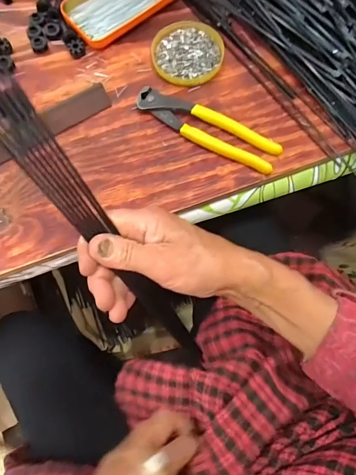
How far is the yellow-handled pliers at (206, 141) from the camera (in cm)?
39.6
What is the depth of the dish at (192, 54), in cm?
42.9
